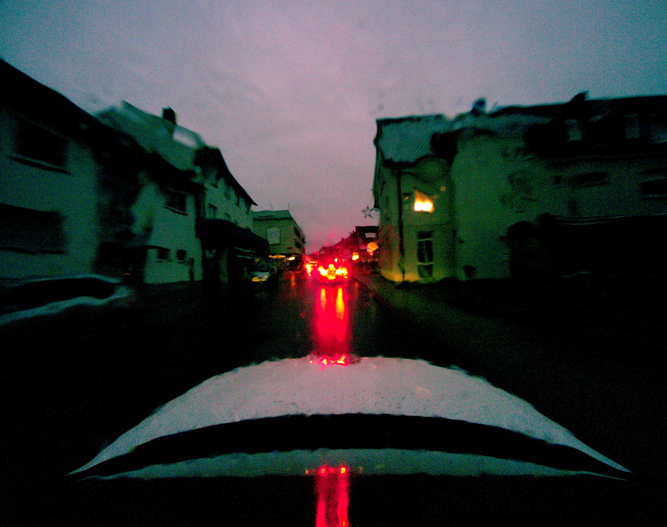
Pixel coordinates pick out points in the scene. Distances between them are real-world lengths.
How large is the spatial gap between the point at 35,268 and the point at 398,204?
14822mm

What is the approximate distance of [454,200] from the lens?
43.7 feet

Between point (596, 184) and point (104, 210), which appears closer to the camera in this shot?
point (104, 210)

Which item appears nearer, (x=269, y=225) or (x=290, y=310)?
(x=290, y=310)

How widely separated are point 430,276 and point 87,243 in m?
15.7

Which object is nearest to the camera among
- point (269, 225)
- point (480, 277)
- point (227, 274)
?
point (480, 277)

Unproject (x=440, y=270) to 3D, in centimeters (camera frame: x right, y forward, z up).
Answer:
(561, 1376, -48)

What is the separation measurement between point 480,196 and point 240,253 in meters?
19.2

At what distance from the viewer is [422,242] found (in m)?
14.3

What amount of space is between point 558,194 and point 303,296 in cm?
1432

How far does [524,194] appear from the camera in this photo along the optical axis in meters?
13.7

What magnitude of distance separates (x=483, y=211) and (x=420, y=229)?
10.6 feet

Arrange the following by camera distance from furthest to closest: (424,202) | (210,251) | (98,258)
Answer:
(210,251)
(424,202)
(98,258)

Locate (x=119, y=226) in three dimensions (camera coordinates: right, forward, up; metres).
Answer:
(-9.94, 11.34, 1.62)

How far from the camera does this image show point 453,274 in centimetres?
1371

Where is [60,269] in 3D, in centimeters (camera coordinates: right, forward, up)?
(-971, 874, -25)

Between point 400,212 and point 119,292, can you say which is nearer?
point 119,292

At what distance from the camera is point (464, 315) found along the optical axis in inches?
246

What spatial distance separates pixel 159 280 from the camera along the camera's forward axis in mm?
13595

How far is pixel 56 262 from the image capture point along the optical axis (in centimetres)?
861

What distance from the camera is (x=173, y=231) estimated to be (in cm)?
1490

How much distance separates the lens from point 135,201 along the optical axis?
1247 centimetres

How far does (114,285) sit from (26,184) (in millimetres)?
6022
